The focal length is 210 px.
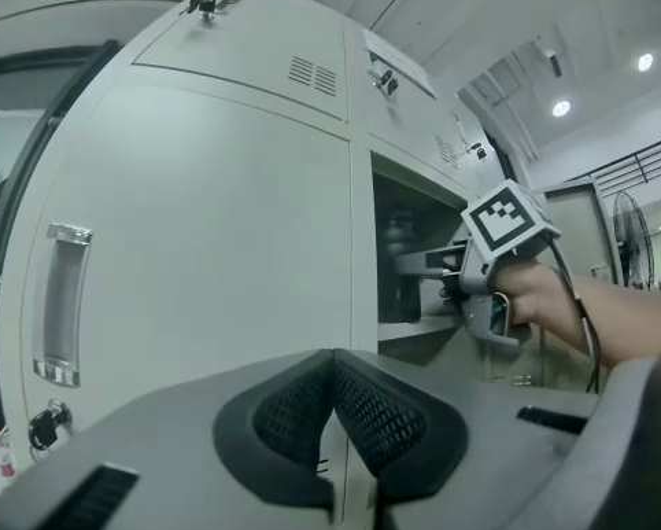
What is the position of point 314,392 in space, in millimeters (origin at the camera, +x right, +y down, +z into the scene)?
(-8, 62, 93)

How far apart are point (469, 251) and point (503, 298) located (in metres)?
0.06

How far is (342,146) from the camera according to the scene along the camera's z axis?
0.699 feet

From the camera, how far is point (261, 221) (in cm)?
15.8

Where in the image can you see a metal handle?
[62, 306]

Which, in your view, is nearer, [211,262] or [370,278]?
[211,262]

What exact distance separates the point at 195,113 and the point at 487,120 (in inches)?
237.99

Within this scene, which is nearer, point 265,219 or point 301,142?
point 265,219

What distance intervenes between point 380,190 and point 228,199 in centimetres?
23.6

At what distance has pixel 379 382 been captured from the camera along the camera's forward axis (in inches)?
3.09

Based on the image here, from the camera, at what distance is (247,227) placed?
0.501ft

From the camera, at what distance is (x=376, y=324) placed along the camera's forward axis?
19.5 cm

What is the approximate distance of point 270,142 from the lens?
17.2 centimetres

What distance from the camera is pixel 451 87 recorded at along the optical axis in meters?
1.22

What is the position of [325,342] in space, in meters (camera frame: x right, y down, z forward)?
(-0.004, 0.065, 0.168)

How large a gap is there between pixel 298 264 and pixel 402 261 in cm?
15.7

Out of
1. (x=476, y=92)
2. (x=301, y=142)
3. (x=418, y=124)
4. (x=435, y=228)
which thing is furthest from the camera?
(x=476, y=92)

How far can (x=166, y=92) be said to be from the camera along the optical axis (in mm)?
127
